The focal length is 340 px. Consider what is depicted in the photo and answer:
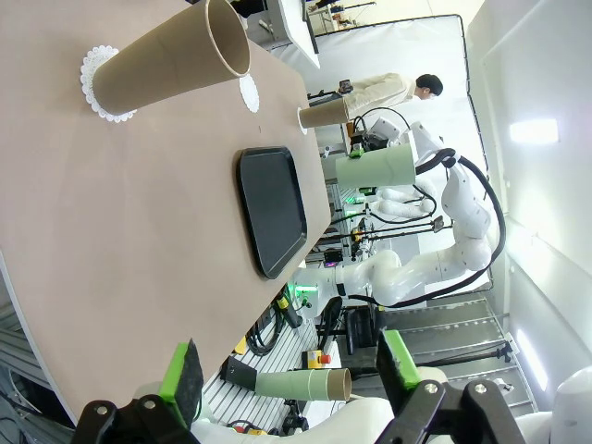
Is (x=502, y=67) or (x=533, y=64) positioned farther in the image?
(x=502, y=67)

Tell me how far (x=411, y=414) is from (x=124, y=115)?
0.39m

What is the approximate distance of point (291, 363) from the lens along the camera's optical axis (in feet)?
3.56

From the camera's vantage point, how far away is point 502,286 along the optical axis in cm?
398.0

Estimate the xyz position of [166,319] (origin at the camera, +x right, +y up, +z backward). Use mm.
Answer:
(-155, -111, -370)

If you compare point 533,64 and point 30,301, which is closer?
point 30,301

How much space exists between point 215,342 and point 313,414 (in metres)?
0.87

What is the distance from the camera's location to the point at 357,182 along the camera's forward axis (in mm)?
682

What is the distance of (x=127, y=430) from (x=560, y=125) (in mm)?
3428

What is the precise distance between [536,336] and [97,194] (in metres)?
4.31

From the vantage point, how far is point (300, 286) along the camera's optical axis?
1161 mm

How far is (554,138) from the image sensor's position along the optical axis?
2.40 metres

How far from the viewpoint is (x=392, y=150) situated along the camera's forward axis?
2.136 ft

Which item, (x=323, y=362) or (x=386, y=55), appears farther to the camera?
(x=386, y=55)

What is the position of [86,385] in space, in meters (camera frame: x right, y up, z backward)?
(-0.194, -0.147, -0.243)

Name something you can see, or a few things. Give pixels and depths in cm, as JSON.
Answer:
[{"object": "bare coaster", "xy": [248, 92], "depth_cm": 68.7}]

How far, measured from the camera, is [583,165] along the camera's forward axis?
204.8 cm

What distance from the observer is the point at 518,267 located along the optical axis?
138.96 inches
